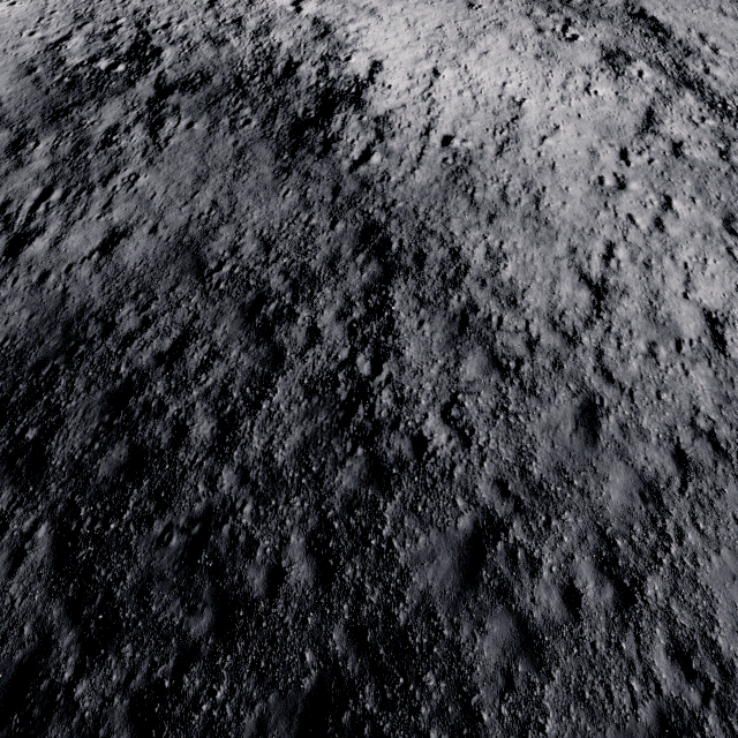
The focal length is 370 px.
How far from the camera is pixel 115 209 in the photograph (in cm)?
1237

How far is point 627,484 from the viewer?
319 inches

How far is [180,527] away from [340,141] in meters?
13.8

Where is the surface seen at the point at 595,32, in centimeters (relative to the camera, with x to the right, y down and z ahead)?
(1262, -1872, 2055)

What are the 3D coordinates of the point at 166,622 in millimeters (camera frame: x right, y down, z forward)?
(-4066, 5086, 7414)

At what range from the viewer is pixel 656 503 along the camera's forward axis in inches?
312

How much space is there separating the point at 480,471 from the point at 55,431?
1044cm

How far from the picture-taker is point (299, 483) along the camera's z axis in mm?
8391

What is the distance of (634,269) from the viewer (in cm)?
1120

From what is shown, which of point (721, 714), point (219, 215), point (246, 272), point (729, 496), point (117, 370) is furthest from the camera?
point (219, 215)

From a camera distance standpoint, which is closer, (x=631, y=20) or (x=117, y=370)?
(x=117, y=370)

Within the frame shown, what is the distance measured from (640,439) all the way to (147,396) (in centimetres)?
1212

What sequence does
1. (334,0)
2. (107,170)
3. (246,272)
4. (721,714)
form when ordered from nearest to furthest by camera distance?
(721,714), (246,272), (107,170), (334,0)

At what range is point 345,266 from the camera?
11172 millimetres

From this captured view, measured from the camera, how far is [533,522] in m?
7.80

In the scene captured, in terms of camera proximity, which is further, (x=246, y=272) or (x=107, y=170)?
(x=107, y=170)

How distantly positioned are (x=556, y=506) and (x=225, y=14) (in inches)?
1042

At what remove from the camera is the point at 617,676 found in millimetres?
6578

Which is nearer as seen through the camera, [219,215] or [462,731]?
[462,731]

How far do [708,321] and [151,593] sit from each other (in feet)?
50.7

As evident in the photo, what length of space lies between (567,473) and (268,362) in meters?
7.69

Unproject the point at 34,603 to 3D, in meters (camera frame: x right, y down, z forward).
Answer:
(-7.03, 4.93, 7.75)

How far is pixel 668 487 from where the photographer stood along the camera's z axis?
808 centimetres
